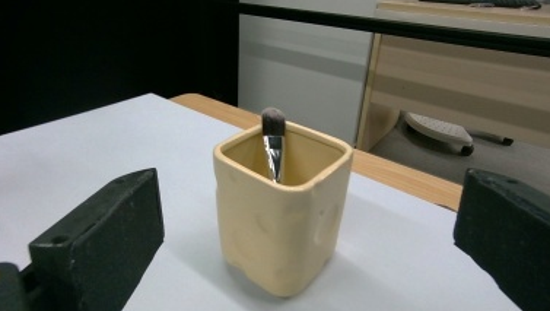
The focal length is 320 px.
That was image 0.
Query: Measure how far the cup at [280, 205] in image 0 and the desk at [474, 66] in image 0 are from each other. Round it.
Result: 1.26m.
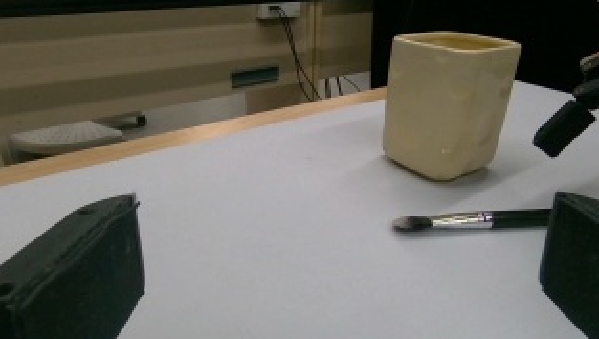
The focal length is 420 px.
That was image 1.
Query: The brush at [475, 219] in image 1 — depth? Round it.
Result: 0.29m.
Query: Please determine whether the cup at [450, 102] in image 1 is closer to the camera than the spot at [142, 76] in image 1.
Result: Yes.
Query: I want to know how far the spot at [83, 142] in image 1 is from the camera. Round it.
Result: 1.72m.
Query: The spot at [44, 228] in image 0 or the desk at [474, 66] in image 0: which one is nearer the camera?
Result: The spot at [44, 228] in image 0.
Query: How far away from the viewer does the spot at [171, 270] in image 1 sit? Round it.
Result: 0.25m.
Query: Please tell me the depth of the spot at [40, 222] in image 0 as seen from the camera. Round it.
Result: 0.31m.
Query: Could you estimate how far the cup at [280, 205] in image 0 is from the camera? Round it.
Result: 0.19m.
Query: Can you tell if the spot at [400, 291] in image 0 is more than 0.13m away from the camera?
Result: Yes.
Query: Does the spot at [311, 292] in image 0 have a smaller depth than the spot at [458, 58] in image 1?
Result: Yes.
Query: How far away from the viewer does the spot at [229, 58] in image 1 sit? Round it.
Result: 1.54m.
